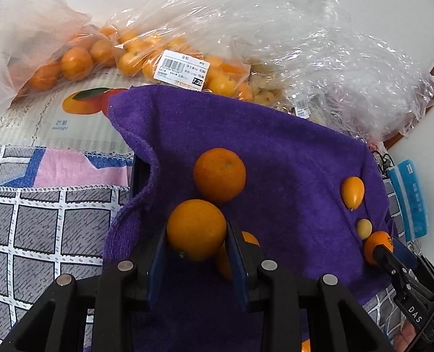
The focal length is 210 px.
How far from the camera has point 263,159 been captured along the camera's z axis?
0.207m

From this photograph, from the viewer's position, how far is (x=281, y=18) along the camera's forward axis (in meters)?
0.194

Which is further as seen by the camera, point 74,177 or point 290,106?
point 290,106

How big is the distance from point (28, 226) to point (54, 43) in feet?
0.512

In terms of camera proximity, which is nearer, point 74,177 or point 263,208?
point 74,177

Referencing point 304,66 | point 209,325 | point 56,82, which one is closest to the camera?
point 209,325

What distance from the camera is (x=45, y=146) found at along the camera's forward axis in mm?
131

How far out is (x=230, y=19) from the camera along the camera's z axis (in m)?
0.184

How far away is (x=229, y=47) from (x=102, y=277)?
247 millimetres

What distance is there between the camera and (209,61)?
0.668ft

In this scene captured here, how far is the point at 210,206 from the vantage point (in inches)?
4.44

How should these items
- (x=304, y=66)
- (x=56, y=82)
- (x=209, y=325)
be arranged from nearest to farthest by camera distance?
1. (x=209, y=325)
2. (x=56, y=82)
3. (x=304, y=66)

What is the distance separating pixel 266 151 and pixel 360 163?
179 mm

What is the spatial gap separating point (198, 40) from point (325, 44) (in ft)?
0.530

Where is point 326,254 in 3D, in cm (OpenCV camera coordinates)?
(11.3, 8.0, 18.1)

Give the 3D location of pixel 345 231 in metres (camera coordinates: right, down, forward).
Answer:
(0.154, 0.065, 0.207)

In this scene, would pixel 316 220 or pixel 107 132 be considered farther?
pixel 316 220

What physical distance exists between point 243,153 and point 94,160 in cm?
13.6

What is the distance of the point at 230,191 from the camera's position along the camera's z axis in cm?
14.9

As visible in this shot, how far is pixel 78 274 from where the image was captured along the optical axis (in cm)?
9.9

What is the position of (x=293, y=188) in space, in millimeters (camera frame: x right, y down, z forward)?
(79, 13, 204)

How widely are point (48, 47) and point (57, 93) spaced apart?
6.3cm

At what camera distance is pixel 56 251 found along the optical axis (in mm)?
101
